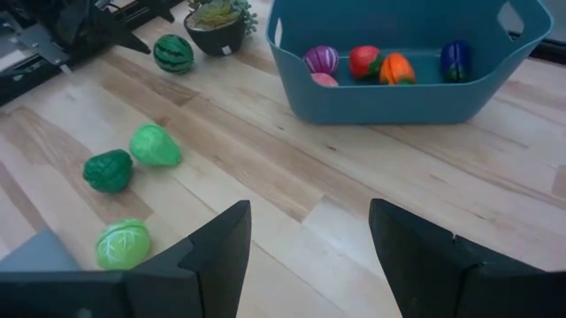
Measuring how far the blue-purple eggplant is from the dark green broccoli-like toy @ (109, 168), with the tape's end hooked on the blue-purple eggplant, which way does the tape run across the photo: left or right?
left
In pixel coordinates, is x of the dark green broccoli-like toy minus x of the blue-purple eggplant positive or negative?
negative
